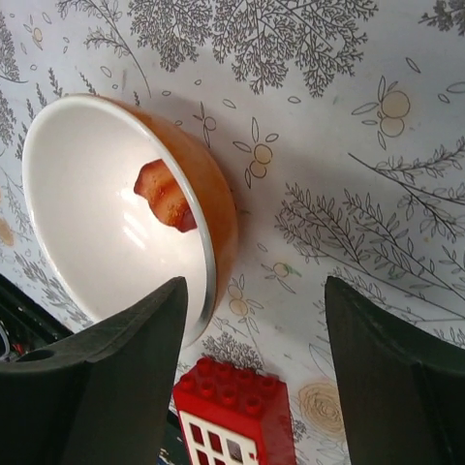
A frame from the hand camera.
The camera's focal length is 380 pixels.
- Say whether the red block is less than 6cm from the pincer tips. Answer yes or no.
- No.
